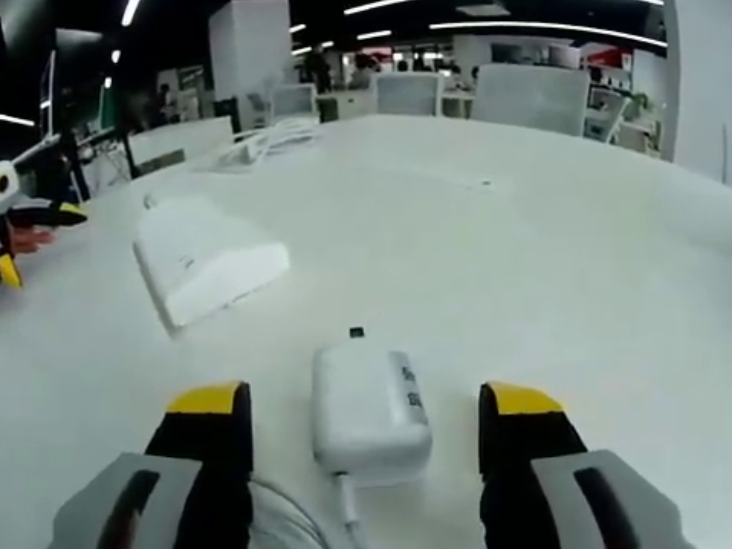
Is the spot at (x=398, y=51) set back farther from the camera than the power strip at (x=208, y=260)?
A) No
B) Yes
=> B
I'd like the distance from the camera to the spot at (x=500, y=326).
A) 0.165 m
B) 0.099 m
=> A
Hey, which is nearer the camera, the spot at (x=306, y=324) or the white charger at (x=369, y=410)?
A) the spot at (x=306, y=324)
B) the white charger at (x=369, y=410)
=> B
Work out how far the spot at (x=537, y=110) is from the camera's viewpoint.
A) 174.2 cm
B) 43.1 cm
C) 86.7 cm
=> C
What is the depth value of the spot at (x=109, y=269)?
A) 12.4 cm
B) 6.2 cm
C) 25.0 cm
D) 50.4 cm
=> C
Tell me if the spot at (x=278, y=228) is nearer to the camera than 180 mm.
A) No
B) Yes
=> A
